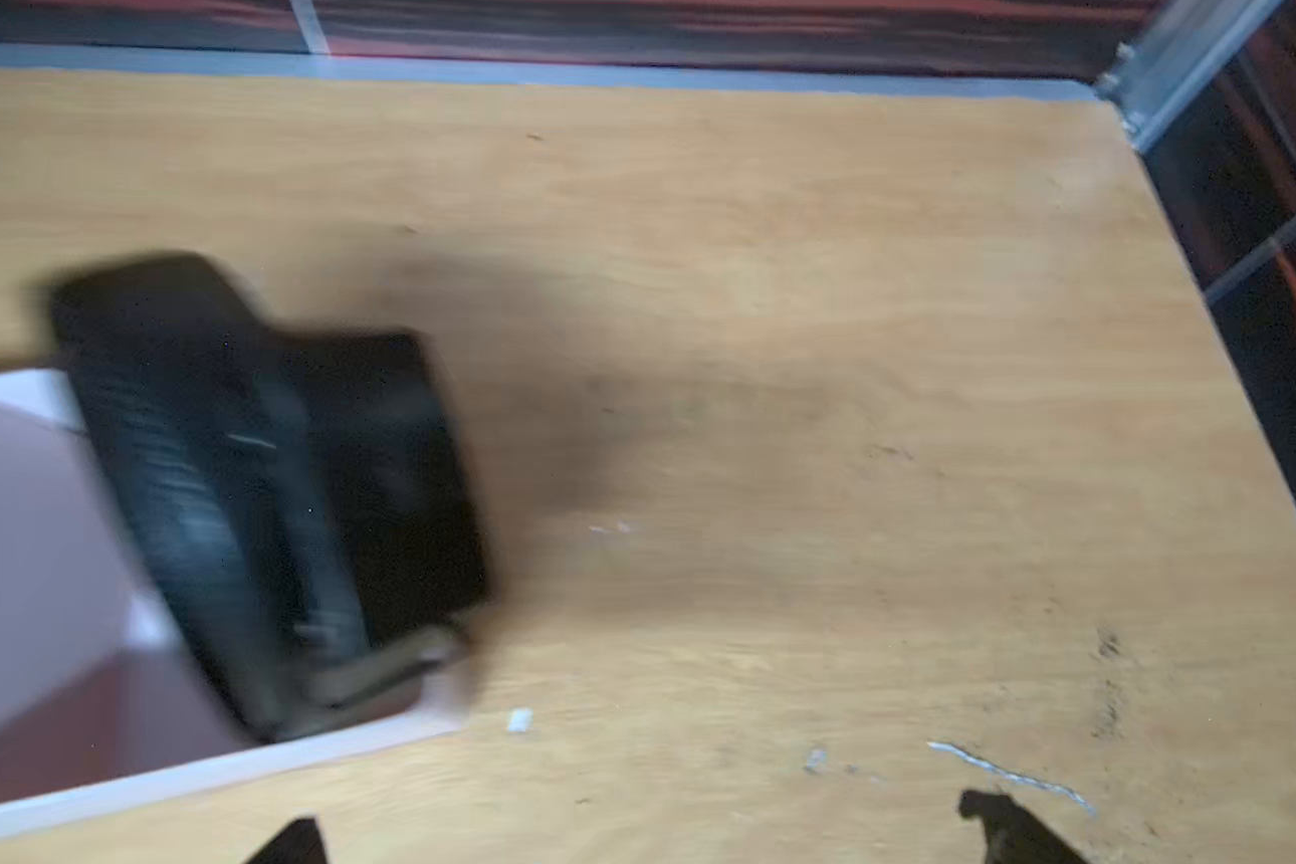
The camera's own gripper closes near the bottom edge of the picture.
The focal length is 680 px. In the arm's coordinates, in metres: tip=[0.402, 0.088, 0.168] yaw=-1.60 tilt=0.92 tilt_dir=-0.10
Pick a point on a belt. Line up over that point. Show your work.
Belt: at (248, 492)
Where the gripper would land: (594, 834)
Error right in the picture: about -0.077 m
Error up in the picture: about 0.058 m
Picture right, in the arm's axes = (cos(yaw), sin(yaw)) = (cos(-1.60), sin(-1.60)) = (-0.029, -1.000)
Picture up, in the arm's axes = (-sin(yaw), cos(yaw)) = (1.000, -0.029)
Move = error right * picture right + error up * picture up = -0.077 * (-0.029, -1.000) + 0.058 * (1.000, -0.029) = (0.060, 0.075) m
Goal = tip + move = (0.402, 0.088) + (0.060, 0.075) = (0.462, 0.163) m
Length of the move = sqrt(0.060^2 + 0.075^2) = 0.096 m
Lined up already (within 0.02 m)? 0.096 >= 0.02, so no
